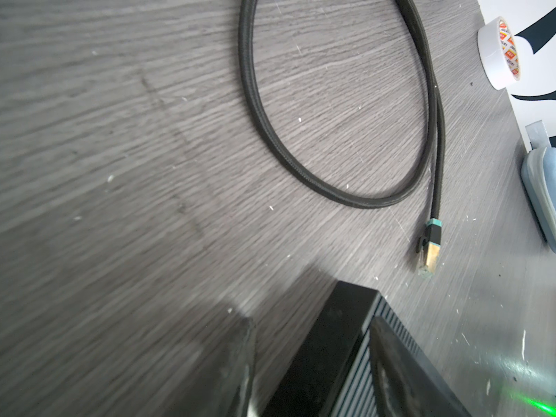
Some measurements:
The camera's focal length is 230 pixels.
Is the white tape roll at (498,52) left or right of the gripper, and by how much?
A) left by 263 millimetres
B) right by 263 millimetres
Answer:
B) right by 263 millimetres
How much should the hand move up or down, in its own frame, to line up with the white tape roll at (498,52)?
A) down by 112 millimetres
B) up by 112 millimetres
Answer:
B) up by 112 millimetres
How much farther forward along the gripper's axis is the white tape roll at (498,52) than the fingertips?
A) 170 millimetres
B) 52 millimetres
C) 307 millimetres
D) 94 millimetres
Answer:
C) 307 millimetres
